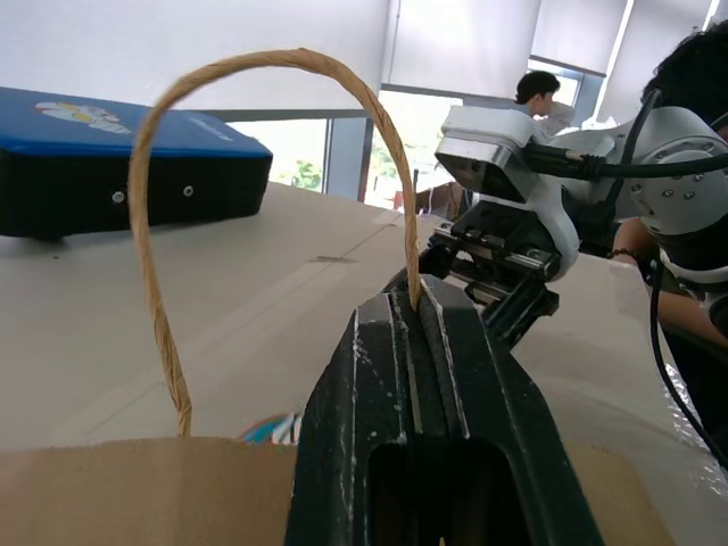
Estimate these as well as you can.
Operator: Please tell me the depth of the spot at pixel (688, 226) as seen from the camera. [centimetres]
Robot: 27.1 cm
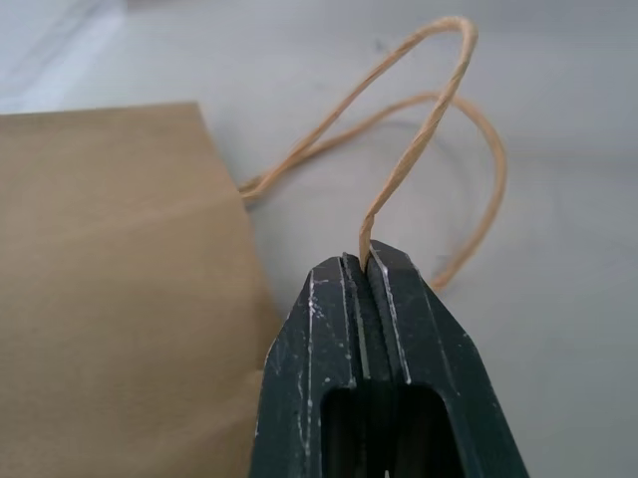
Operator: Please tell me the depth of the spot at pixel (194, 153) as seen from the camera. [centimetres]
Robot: 14.5 cm
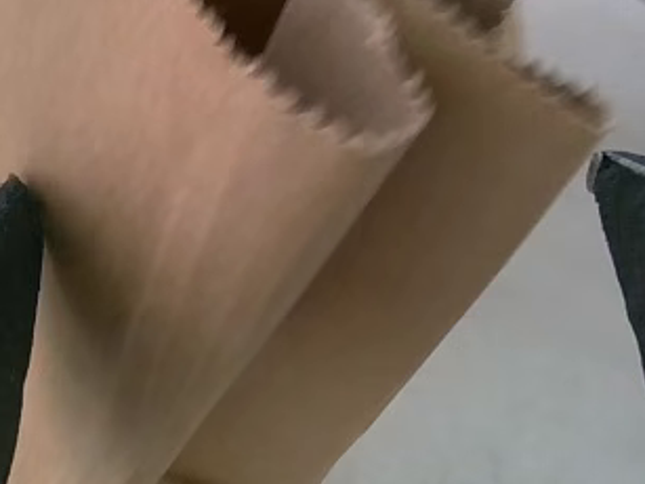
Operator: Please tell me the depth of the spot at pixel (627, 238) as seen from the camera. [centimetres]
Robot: 9.8 cm
